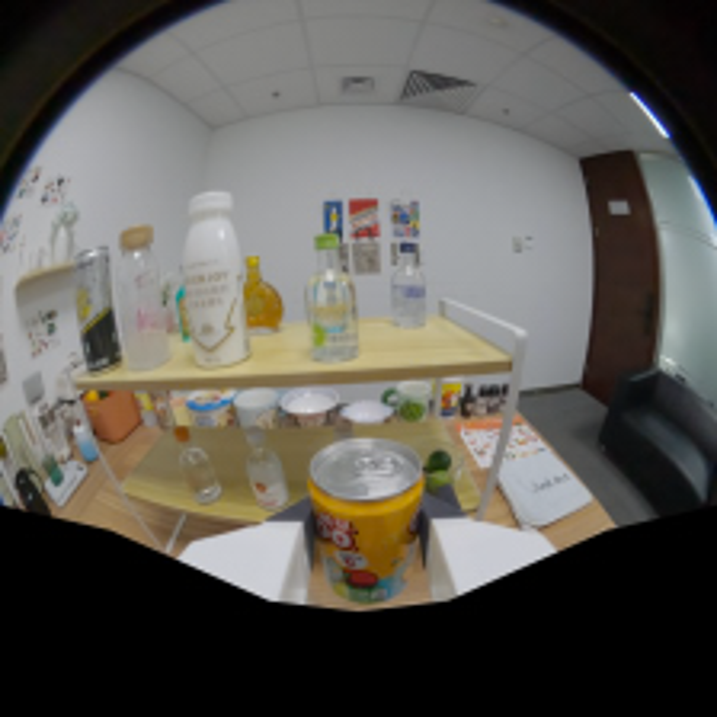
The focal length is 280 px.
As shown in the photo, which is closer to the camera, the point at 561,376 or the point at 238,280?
the point at 238,280

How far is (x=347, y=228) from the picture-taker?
1820 millimetres

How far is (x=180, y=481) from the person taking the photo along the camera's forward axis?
293mm

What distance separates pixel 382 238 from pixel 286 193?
0.779m

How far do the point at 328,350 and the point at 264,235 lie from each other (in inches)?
76.53

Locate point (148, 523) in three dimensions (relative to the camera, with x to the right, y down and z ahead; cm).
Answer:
(-40.9, 31.8, 34.8)

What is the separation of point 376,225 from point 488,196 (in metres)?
0.956

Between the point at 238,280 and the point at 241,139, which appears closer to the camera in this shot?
the point at 238,280

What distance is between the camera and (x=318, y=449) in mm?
376

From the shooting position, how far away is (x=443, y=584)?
6.1 centimetres

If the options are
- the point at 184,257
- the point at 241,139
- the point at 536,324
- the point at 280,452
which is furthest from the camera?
the point at 536,324

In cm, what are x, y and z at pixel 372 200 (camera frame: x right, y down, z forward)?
(10.1, -114.2, 175.7)

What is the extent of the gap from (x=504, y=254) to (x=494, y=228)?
0.220 meters

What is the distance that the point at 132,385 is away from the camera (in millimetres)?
192

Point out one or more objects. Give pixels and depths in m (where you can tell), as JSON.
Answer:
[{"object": "top shelf", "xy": [401, 353], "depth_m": 0.224}, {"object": "dark door", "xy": [616, 273]}]

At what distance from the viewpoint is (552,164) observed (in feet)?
5.212

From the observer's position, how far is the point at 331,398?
0.712 meters

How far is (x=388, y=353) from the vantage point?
0.739 ft
